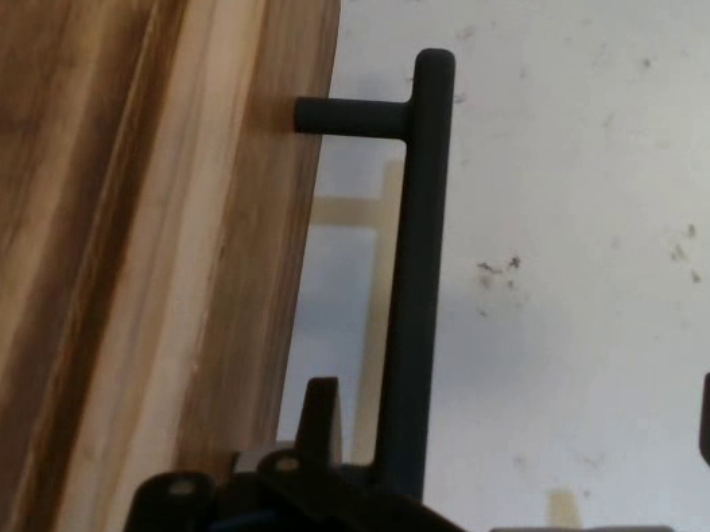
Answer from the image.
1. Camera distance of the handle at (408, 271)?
That's 25.7 cm.
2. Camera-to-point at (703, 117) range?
Close to 34.8 cm.
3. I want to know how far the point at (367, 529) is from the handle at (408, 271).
Around 15.5 cm, point to point.
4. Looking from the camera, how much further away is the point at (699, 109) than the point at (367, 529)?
24.4 cm behind.
